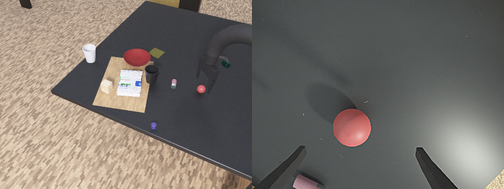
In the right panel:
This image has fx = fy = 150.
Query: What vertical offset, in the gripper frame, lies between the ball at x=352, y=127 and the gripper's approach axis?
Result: 1.8 cm up.
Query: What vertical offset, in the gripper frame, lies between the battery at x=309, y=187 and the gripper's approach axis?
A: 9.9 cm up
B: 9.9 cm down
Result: B: 9.9 cm down
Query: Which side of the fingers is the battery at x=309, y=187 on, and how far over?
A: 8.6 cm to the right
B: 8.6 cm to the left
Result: B: 8.6 cm to the left
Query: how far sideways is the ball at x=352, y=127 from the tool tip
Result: 0.8 cm to the left.
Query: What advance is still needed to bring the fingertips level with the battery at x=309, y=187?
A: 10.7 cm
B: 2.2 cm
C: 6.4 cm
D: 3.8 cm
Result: D: 3.8 cm
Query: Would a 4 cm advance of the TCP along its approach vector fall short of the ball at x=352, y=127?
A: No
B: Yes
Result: A: No
